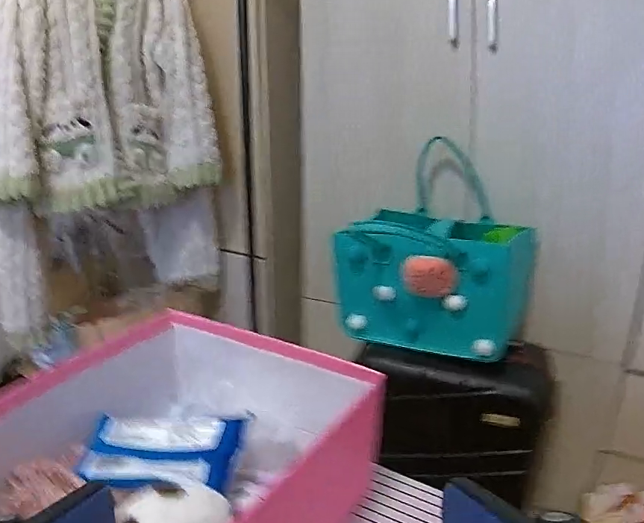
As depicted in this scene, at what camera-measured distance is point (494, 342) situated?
33.77 inches

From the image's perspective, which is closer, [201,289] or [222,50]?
[222,50]

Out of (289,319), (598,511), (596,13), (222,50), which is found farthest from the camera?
(289,319)

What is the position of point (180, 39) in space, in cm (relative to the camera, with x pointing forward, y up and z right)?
(117.2, 51.6, -30.7)

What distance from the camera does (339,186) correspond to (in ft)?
3.70

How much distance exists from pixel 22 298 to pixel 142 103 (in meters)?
0.51

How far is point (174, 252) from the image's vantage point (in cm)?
138.5

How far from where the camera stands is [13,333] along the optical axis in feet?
3.56

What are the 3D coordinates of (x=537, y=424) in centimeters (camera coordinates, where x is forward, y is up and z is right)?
(83.5, -25.3, 35.7)

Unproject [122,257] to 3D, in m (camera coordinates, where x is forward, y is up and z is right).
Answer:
(1.608, 0.026, -0.598)

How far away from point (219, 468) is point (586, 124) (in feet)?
2.76

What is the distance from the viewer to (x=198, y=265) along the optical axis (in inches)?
55.27

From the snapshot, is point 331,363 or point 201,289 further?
point 201,289

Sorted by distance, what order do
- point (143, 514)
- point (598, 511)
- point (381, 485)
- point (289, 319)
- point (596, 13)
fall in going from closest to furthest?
point (143, 514)
point (381, 485)
point (596, 13)
point (598, 511)
point (289, 319)

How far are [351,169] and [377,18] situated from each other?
31.1cm

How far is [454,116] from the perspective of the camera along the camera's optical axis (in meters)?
0.99

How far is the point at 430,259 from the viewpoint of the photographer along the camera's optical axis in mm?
848

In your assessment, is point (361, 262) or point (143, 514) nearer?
point (143, 514)

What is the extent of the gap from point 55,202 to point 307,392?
0.86m

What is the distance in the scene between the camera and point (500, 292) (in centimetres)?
83.5

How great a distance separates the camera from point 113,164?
1103 mm

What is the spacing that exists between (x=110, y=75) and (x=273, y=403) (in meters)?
0.94

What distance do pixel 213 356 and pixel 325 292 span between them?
75.4cm
